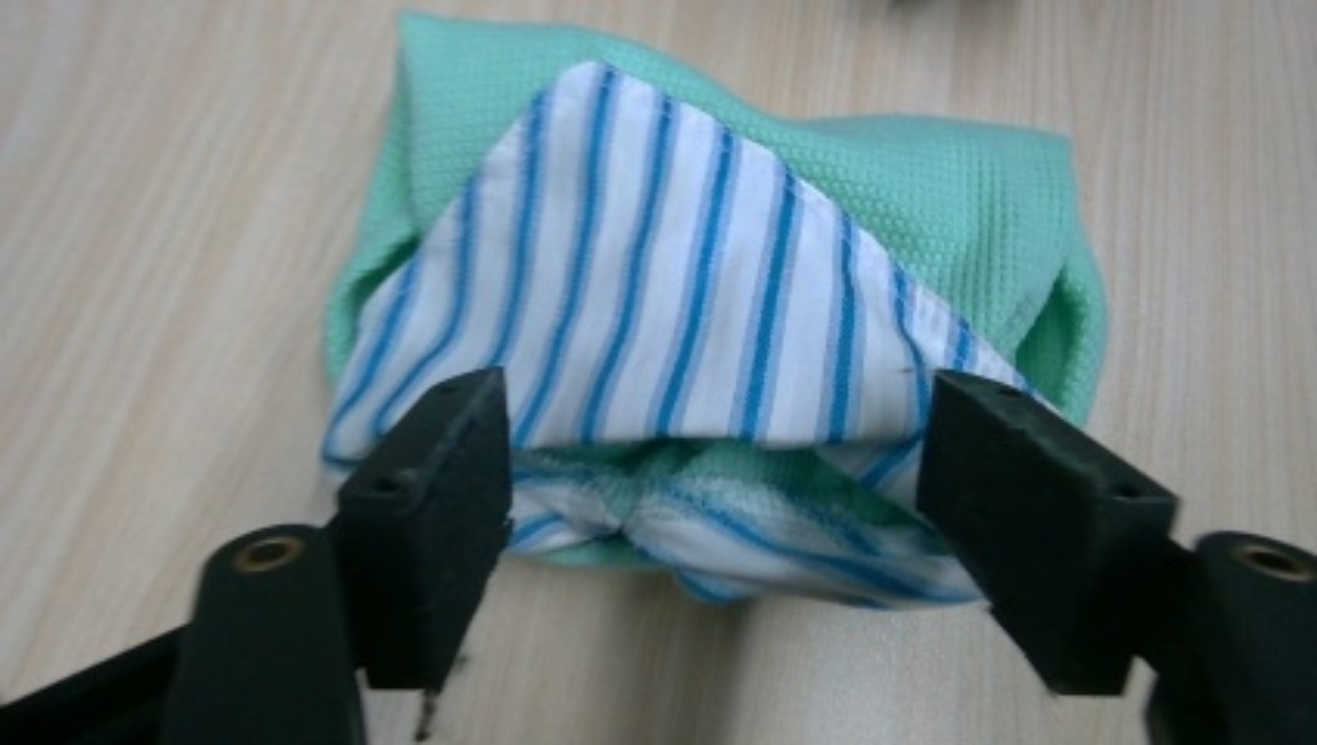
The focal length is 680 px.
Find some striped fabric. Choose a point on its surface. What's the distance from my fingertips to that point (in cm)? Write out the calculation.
Where the fingertips would meet: pixel (716, 417), depth ≈ 11.4 cm
Striped fabric: pixel (706, 324), depth ≈ 10.9 cm
Ahead = object depth − fingertip depth = 10.9 − 11.4 = -0.5 cm
Right of the fingertips ≈ -0.2 cm
Down from the fingertips ≈ -1.5 cm
Distance = √(ahead² + right² + down²) = √((-0.5)² + (-0.2)² + (-1.5)²) = 1.6 cm
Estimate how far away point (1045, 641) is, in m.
0.074
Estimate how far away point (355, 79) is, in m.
0.185
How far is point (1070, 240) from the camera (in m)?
0.154
